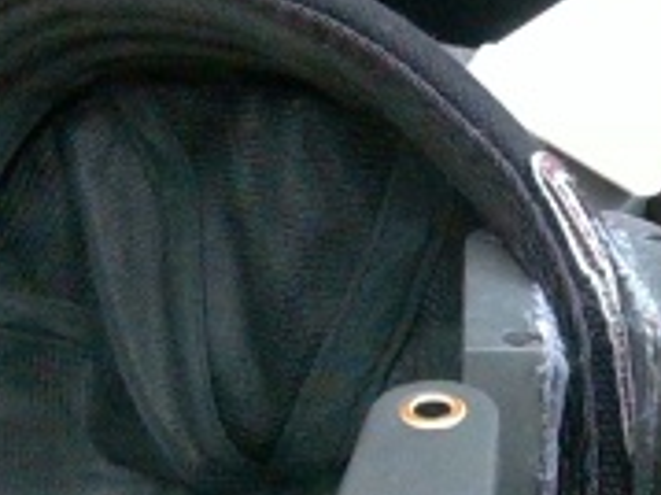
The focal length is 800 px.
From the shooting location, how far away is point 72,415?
204mm

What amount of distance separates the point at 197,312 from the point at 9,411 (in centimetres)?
5.3

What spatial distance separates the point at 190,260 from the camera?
0.187 meters

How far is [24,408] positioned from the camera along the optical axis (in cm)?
20.5

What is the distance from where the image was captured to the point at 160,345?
0.628 feet

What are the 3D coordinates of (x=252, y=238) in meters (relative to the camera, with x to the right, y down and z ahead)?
(-0.016, -0.002, 0.180)

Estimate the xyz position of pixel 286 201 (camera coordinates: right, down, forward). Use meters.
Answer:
(-0.008, -0.010, 0.175)

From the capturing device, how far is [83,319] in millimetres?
202

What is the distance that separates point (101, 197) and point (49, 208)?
0.052 feet

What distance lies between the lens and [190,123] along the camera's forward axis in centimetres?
18.2

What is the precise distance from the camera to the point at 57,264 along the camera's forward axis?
7.93 inches

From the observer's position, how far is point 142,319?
0.629ft

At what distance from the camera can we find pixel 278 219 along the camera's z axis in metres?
0.176

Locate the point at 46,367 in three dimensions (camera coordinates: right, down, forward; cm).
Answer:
(-6.5, 2.8, 20.5)
